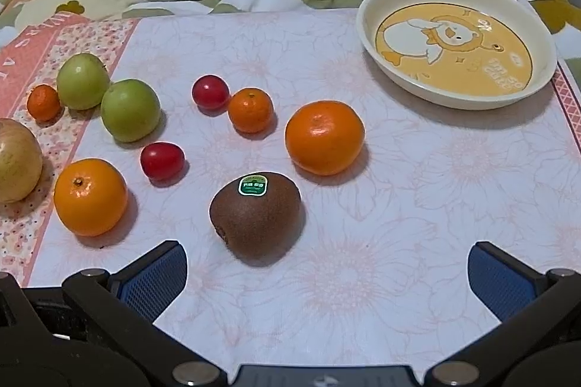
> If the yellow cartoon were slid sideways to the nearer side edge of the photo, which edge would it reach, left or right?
right
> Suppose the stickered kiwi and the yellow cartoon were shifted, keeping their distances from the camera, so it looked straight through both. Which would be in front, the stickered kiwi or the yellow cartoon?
the stickered kiwi
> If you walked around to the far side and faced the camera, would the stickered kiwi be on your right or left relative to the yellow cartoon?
right
